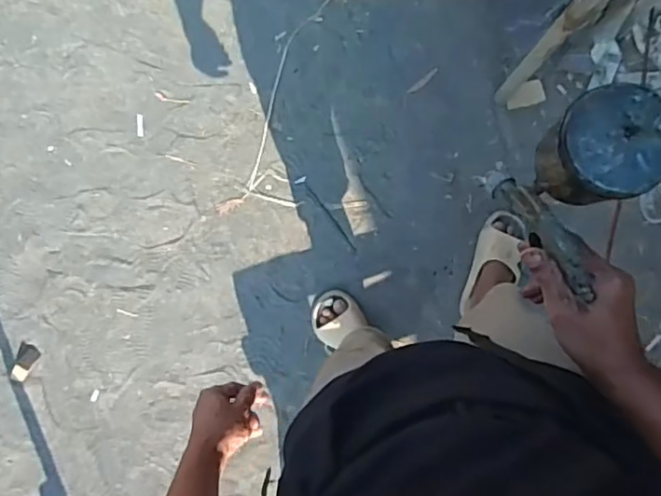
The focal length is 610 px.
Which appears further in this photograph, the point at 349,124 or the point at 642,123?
the point at 349,124

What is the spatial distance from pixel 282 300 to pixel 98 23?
775mm

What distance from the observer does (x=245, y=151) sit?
1405 millimetres

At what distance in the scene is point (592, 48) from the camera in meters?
1.37

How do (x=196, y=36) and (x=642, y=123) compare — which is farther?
(x=196, y=36)

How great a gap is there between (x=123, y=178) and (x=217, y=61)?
0.35m

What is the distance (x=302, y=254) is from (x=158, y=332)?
0.37 meters

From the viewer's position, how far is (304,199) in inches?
55.25

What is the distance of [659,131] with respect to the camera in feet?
1.39

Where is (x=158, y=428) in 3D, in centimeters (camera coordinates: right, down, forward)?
(-38.7, 40.3, 137.9)

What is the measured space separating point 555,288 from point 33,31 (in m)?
1.34

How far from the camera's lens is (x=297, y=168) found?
1.41 m

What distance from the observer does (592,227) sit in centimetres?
142.2

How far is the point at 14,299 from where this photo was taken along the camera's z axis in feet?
4.54

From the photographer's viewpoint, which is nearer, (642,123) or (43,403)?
(642,123)

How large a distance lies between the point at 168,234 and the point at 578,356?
1.05 meters

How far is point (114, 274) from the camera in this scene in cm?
139.7

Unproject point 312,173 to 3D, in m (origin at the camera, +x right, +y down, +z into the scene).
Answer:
(-0.042, -0.174, 1.409)

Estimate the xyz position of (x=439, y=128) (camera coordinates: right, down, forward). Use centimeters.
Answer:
(25.9, -28.6, 143.2)

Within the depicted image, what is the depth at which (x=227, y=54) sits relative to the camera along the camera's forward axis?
1.41 metres

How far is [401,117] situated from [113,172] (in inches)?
26.91
